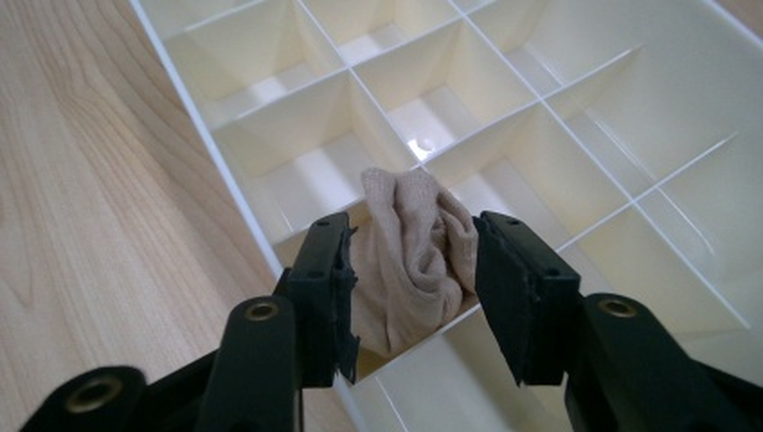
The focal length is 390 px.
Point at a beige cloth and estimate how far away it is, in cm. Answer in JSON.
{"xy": [414, 245], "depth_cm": 11.6}
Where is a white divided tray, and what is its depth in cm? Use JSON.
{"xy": [573, 108], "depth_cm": 20.8}
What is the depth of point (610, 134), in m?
0.22
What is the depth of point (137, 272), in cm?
18.7
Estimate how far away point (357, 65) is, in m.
0.17
